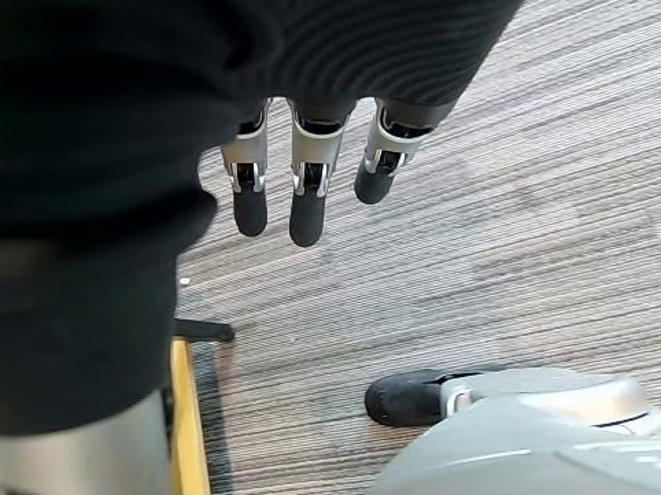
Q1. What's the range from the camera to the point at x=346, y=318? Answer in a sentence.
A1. In this image, the depth of the point at x=346, y=318 is roughly 58.9 centimetres.

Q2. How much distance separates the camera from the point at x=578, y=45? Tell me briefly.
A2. The depth of the point at x=578, y=45 is 57.6 centimetres.

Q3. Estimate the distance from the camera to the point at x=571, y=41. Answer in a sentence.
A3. The range from the camera to the point at x=571, y=41 is 58.0 centimetres.

